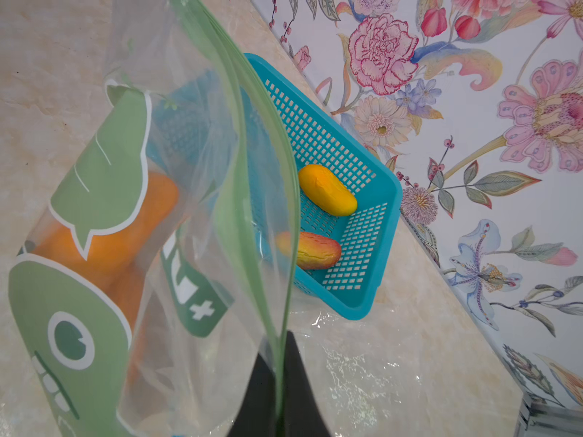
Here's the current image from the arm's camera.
The teal basket or the mango at [324, 188]: which one is farther away from the camera? Tell me briefly.

It's the mango.

Estimate, in the real 3D scene, the distance from the teal basket at [345, 286] to the mango at [324, 188]. A rough figure will do. Tell me briefly.

Around 16 centimeters, point to point.

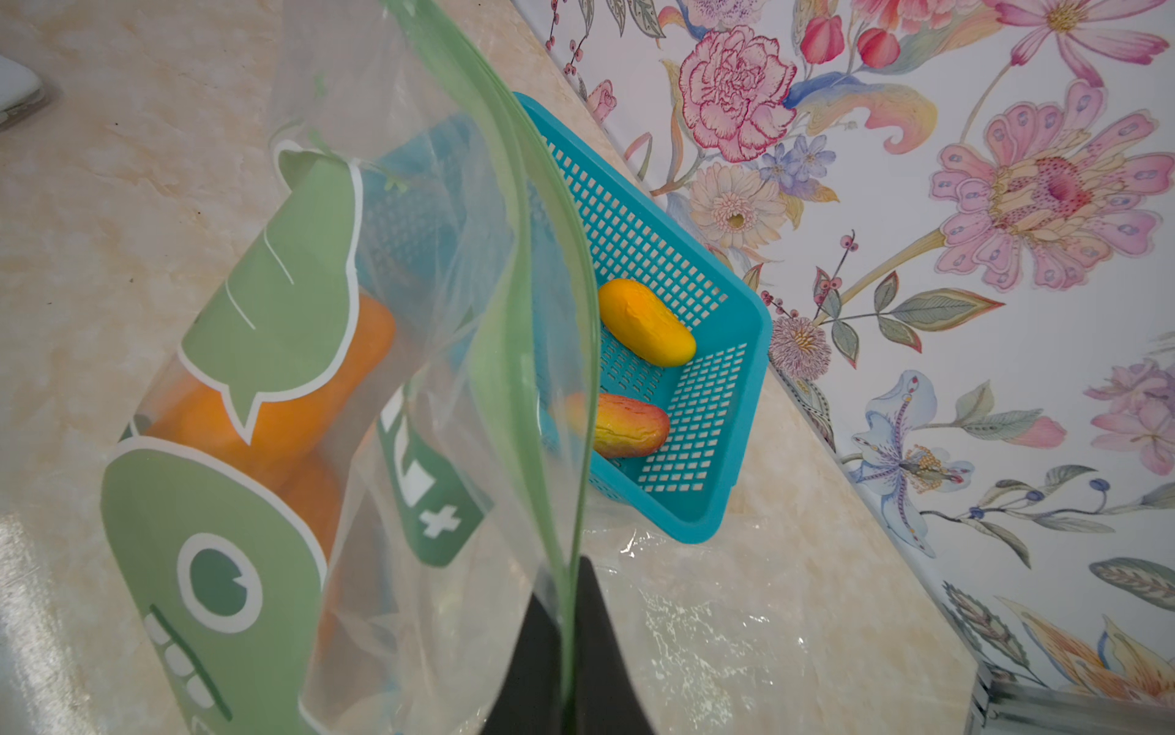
The mango at [638, 320] or the blue basket: which one is farther away from the camera? Tell me briefly.

It's the mango.

Estimate, in the real 3D scene, the distance from the mango at [638, 320] to the blue basket at [675, 486]. A rough figure will do. Tell me briefly.

Around 16 centimeters, point to point.

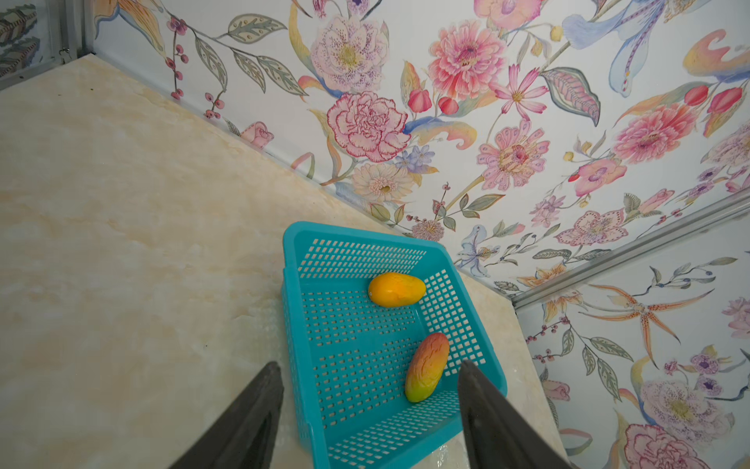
Estimate, in the real 3D scene, the distance from the mango at [431, 357] to the blue basket at [352, 341]. A rough figure will do. Tell me briefly.

Around 13 centimeters, point to point.

